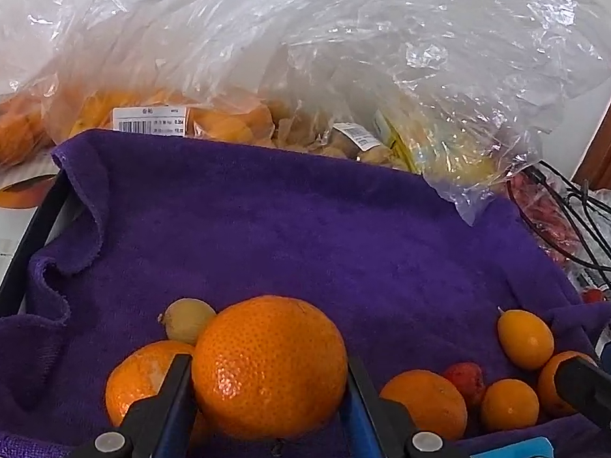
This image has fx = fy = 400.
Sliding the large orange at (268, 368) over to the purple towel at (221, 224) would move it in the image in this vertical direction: up.
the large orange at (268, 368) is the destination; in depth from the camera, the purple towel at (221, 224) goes closer
